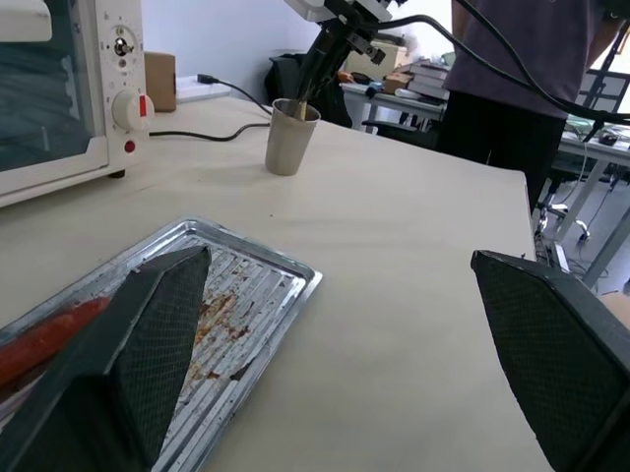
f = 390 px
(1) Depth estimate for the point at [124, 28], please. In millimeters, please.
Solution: ~368 mm
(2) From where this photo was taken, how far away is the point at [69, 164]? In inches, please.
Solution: ~13.9 in
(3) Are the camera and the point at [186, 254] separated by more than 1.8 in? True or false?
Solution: true
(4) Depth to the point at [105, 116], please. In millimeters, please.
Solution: ~381 mm
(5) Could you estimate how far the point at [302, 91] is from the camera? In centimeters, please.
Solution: ~45.1 cm
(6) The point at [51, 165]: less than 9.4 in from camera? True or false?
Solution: false
